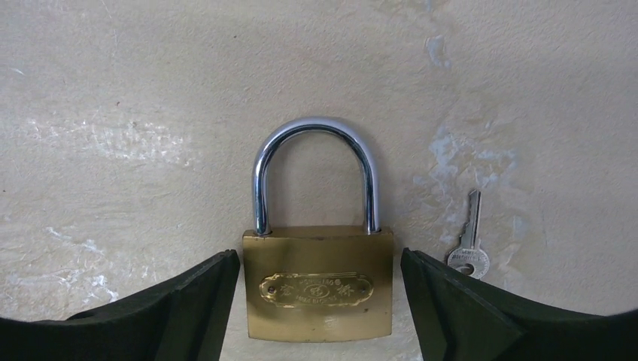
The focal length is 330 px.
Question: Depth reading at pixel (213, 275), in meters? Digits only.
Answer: 0.115

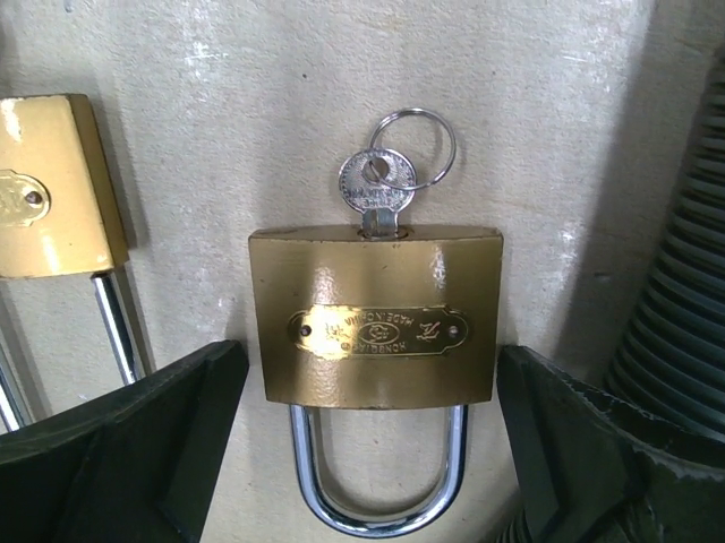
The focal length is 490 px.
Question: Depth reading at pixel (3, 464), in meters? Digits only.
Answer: 0.062

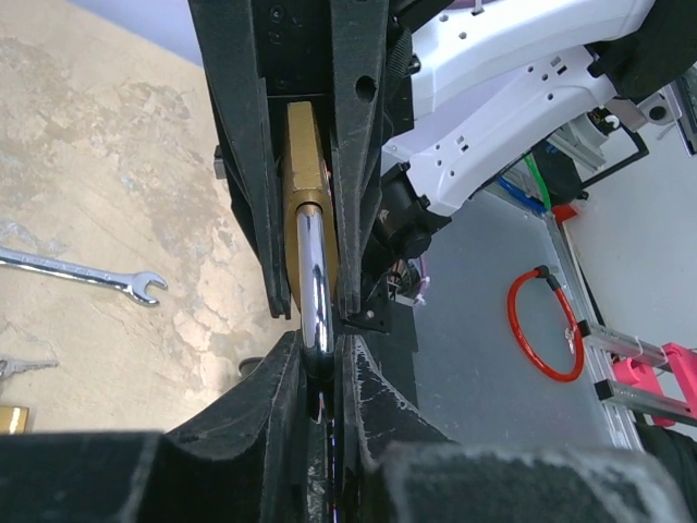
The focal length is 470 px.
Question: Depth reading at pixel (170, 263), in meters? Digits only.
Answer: 0.463

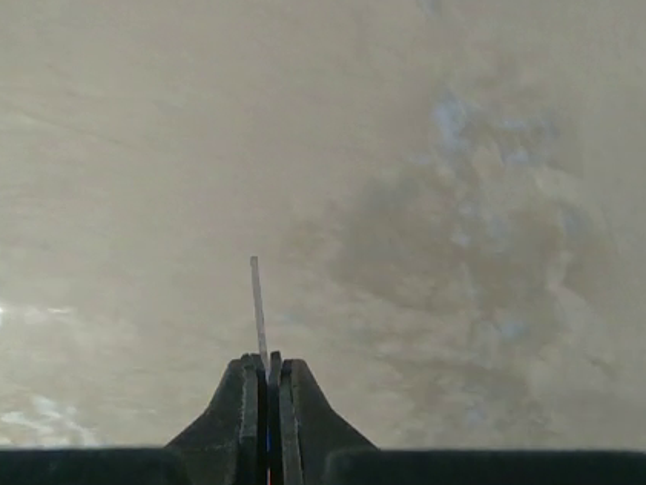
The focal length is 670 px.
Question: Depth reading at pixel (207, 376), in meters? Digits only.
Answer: 0.227

